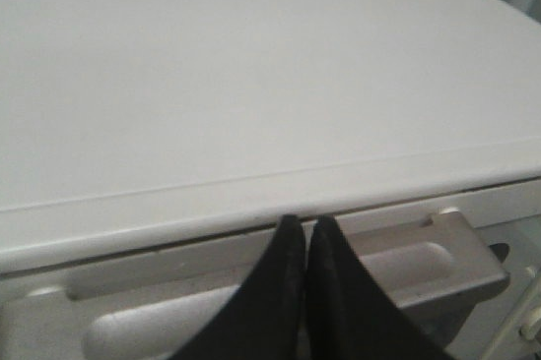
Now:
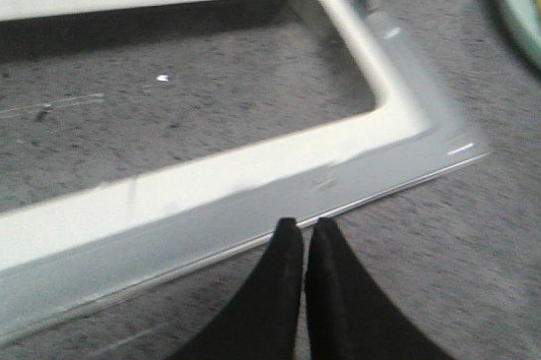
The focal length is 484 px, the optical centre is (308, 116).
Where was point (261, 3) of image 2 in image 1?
out of view
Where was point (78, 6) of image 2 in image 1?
out of view
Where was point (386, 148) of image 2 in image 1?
out of view
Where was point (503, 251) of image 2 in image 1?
out of view
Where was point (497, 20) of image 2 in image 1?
out of view
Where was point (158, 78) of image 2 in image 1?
out of view
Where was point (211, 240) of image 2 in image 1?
out of view
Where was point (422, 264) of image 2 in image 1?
out of view
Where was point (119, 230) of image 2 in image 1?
out of view
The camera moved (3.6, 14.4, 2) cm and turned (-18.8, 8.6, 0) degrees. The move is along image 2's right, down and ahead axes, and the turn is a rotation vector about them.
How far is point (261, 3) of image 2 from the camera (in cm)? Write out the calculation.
Same point in image 1: out of view, so can't triangulate
Depth by eye ≈ 31.9 cm
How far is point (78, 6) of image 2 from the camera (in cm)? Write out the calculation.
Same point in image 1: out of view, so can't triangulate
Depth by eye ≈ 22.2 cm
